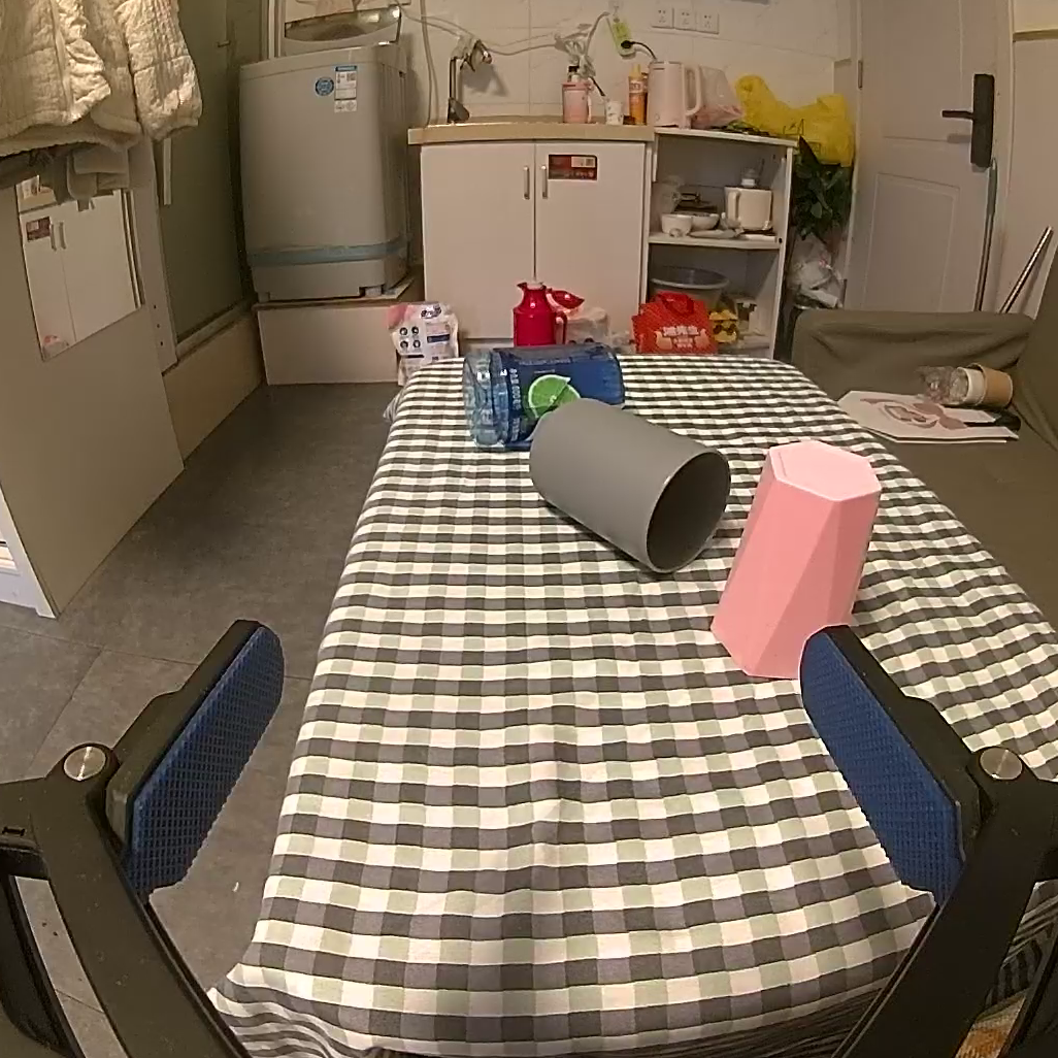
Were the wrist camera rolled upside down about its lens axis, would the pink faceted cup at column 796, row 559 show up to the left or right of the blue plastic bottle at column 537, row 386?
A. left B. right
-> A
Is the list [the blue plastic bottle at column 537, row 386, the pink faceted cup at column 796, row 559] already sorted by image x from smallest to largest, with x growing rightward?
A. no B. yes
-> B
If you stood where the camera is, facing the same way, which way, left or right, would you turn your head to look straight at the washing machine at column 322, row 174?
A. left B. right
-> A
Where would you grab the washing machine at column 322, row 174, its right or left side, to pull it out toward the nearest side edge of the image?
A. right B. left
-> B
